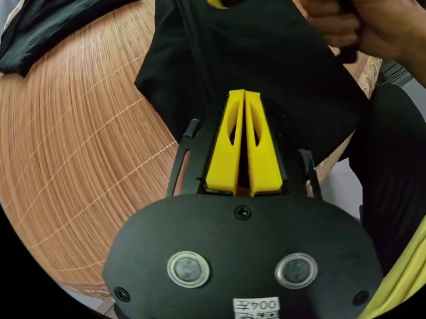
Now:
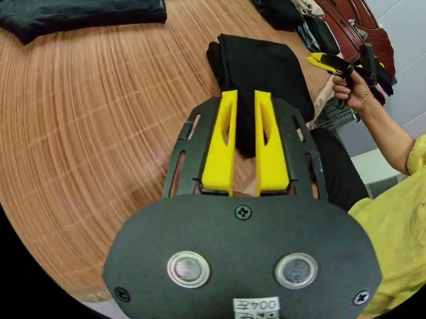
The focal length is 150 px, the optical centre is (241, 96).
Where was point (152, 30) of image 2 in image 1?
[125, 13]
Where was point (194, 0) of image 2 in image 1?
out of view
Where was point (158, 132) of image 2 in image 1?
[116, 133]
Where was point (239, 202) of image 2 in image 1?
on the gripper
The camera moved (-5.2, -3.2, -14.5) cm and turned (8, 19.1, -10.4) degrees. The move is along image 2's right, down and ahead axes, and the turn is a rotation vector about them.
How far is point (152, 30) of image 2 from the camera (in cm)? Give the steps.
Same point in image 1: (125, 13)
Lens distortion: too large to triangulate
Depth by eye ≈ 30.3 cm
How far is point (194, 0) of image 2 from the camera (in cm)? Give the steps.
Same point in image 1: out of view, so can't triangulate
Depth by eye ≈ 45.4 cm
